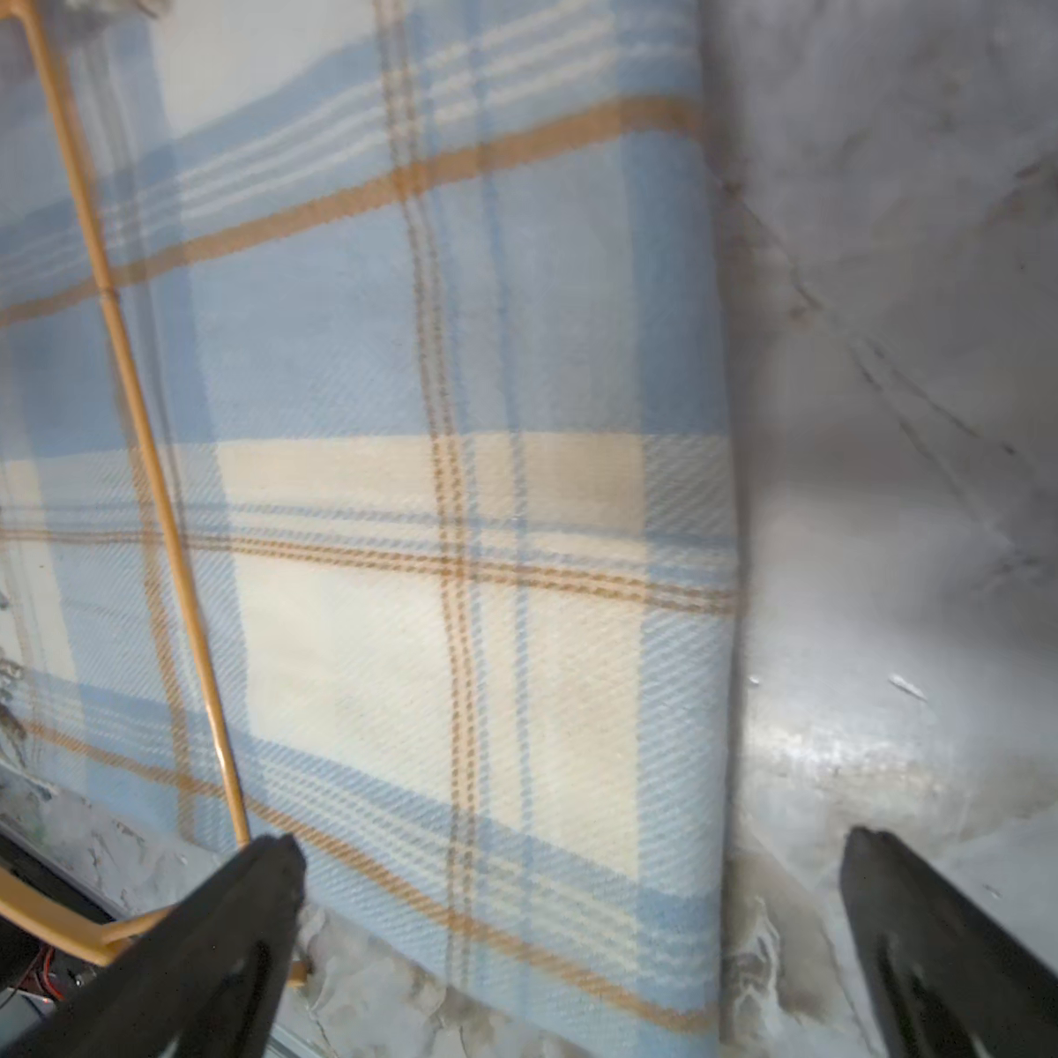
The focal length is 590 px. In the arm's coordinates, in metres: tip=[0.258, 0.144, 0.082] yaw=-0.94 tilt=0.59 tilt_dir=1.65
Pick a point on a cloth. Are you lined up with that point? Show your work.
Cloth: at (404, 200)
Where the gripper would land: (697, 713)
Error right in the picture ≈ -0.078 m
Error up in the picture ≈ 0.117 m
Picture right, in the arm's axes = (cos(yaw), sin(yaw)) = (cos(-0.94), sin(-0.94)) = (0.590, -0.808)
Picture up, in the arm's axes = (-sin(yaw), cos(yaw)) = (0.808, 0.590)
Move = error right × picture right + error up × picture up = -0.078 × (0.590, -0.808) + 0.117 × (0.808, 0.590) = (0.049, 0.132) m
Target = tip + move = (0.258, 0.144) + (0.049, 0.132) = (0.307, 0.276) m
Distance to move = √(0.049² + 0.132²) = 0.141 m
Lined up (within 0.02 m)? 0.141 ≥ 0.02, so no
